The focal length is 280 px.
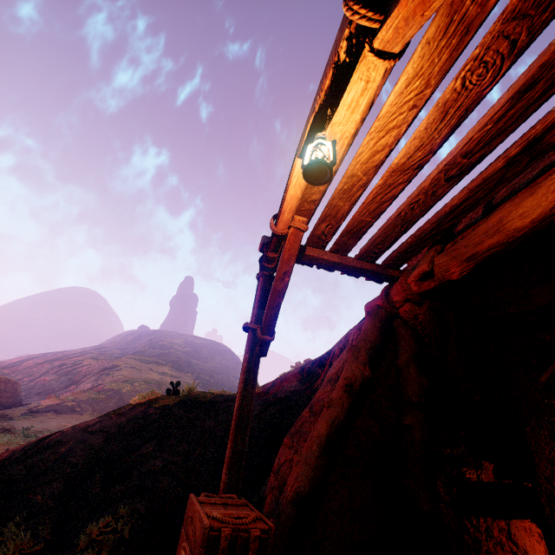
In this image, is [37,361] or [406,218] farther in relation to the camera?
[37,361]

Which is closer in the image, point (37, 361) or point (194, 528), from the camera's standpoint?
point (194, 528)

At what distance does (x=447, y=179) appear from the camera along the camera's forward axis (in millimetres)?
3002

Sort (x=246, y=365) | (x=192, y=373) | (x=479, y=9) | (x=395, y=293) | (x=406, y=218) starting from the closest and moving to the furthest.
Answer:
(x=479, y=9) < (x=406, y=218) < (x=246, y=365) < (x=395, y=293) < (x=192, y=373)

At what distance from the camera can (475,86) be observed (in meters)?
2.22

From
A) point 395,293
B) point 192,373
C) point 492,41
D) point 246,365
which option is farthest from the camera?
point 192,373

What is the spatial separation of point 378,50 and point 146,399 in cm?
770

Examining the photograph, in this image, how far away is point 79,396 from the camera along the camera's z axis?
30.8 meters

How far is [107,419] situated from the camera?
6117 millimetres

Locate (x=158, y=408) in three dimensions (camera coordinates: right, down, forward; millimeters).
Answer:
(-2736, 3014, 6367)

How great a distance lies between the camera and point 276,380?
313 inches

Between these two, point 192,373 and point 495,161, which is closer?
point 495,161

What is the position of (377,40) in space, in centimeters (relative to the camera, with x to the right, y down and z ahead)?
(63, -150, 176)

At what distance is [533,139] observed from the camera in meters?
2.49

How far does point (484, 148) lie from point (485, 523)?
5287mm

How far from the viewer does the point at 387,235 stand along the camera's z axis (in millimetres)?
3918

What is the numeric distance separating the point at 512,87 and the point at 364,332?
351 cm

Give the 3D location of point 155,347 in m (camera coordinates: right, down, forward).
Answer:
(-30.65, 17.56, 69.81)

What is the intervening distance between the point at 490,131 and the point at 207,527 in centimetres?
429

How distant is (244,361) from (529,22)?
14.0ft

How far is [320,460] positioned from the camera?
3.59 m

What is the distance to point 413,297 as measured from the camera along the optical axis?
13.8ft

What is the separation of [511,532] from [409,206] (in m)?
5.22
